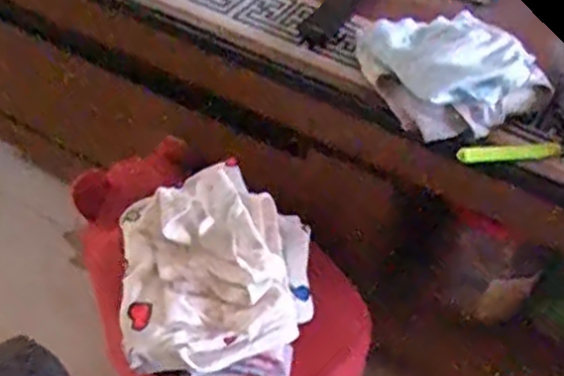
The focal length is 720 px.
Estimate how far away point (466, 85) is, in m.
0.672
